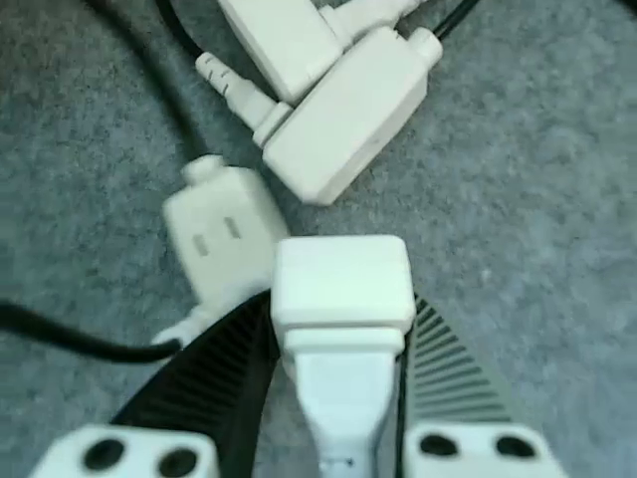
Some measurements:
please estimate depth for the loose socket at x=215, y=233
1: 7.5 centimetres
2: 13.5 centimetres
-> 2: 13.5 centimetres
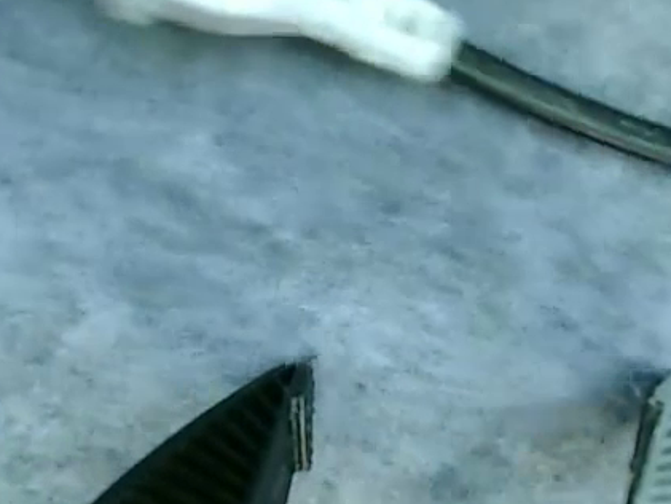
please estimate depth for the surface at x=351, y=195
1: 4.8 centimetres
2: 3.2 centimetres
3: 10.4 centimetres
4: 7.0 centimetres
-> 3: 10.4 centimetres
